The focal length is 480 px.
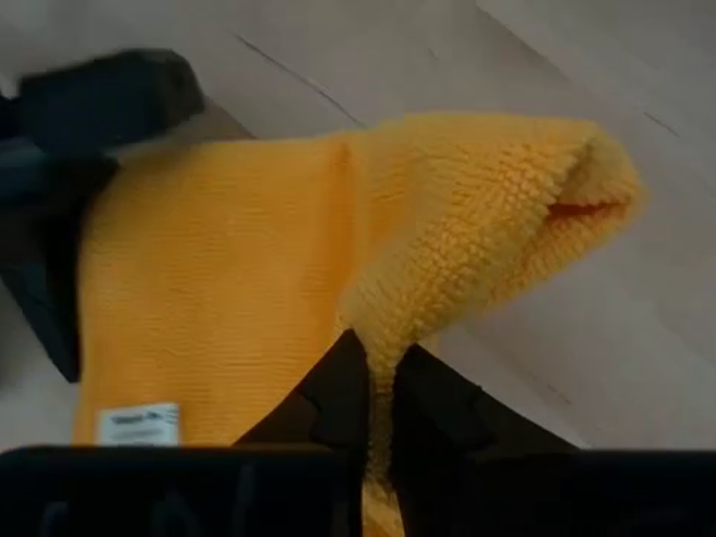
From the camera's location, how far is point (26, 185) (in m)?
0.139

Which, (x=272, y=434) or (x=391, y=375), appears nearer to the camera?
(x=272, y=434)

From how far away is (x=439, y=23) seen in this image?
176 mm

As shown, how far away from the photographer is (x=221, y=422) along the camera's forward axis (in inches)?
5.66

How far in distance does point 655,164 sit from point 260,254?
0.135m

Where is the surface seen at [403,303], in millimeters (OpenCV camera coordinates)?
(9, 7, 96)

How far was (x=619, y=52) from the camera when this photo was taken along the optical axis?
171mm

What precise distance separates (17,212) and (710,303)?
0.220 metres

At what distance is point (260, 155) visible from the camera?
15.9 centimetres

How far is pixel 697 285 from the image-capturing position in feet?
0.524

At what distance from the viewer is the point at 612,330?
16.0cm

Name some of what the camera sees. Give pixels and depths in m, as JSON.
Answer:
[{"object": "orange towel", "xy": [369, 342], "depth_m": 0.098}]

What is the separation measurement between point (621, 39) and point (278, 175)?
128mm

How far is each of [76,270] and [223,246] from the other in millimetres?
53

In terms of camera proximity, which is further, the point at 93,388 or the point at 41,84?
the point at 93,388

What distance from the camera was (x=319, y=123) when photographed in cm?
17.4

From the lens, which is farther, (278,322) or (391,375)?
(278,322)

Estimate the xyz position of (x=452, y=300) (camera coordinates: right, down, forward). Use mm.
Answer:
(18, 6, 96)
